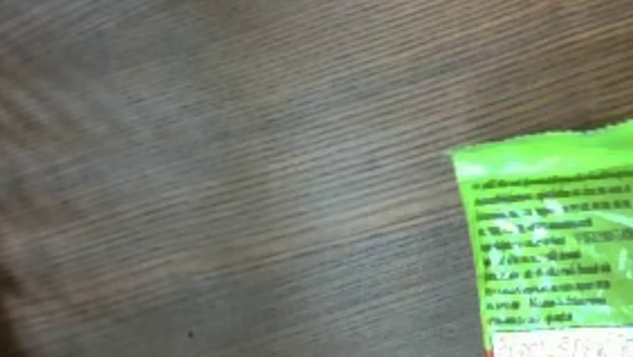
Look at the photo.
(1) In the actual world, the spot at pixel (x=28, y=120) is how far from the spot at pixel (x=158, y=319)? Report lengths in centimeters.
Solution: Straight line: 9.0 cm.
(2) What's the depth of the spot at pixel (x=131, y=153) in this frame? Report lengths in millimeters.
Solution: Estimated at 291 mm.
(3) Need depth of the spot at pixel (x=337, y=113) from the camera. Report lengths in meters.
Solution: Approximately 0.263 m.
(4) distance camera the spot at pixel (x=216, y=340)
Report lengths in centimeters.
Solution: Its depth is about 28.7 cm.
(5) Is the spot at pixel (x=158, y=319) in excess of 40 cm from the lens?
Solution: No
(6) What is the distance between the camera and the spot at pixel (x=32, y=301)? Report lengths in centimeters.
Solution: 31.1 cm, roughly.
